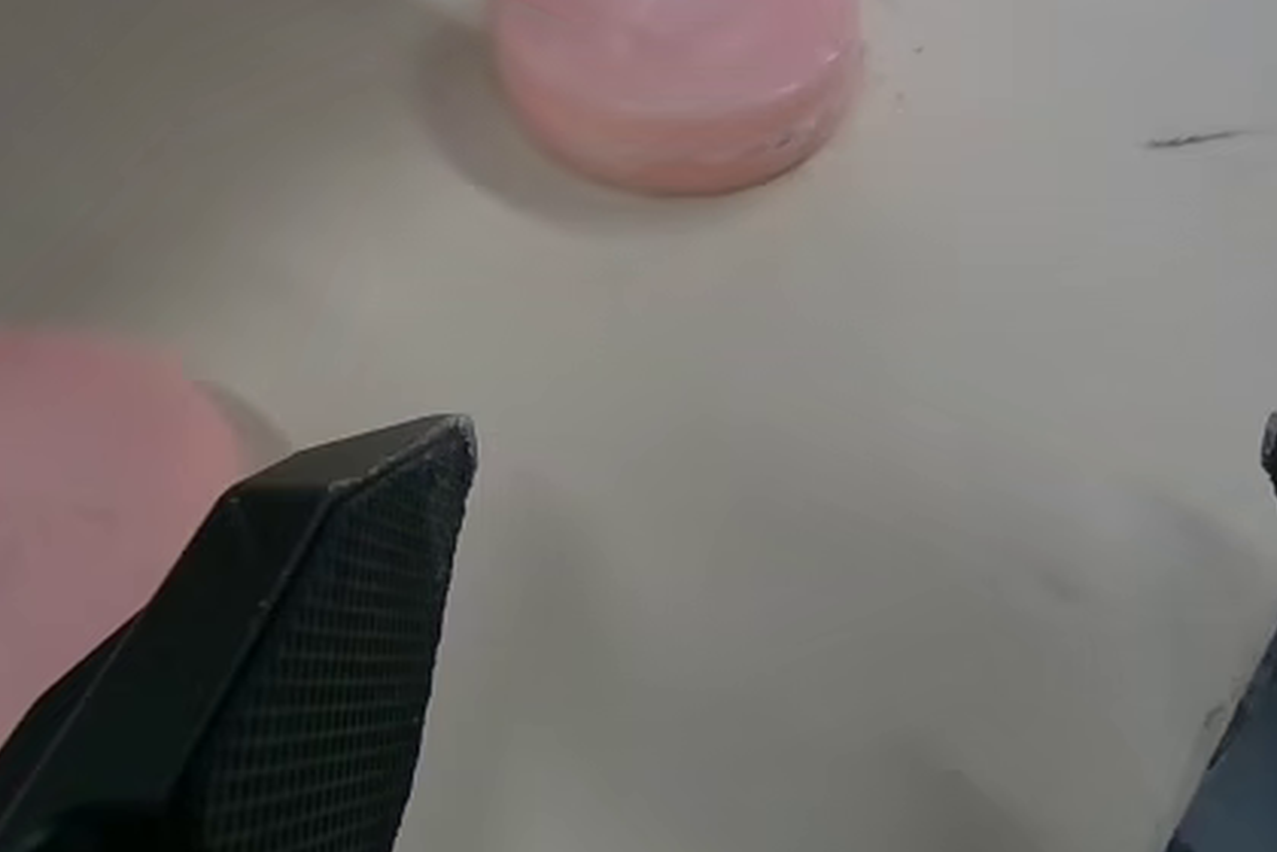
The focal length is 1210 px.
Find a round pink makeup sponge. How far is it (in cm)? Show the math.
Pixel: (676, 19)
Edges: (494, 38), (858, 38)
Span in pixels = 858 - 494 = 364 px
Physical span: about 5.3 cm
Distance from the camera = focal length * physical span / span in pixels = 1210 * 5.3 / 364 = 17.6 cm
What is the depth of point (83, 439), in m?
0.130
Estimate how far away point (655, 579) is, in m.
0.125
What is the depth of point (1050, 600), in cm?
13.0
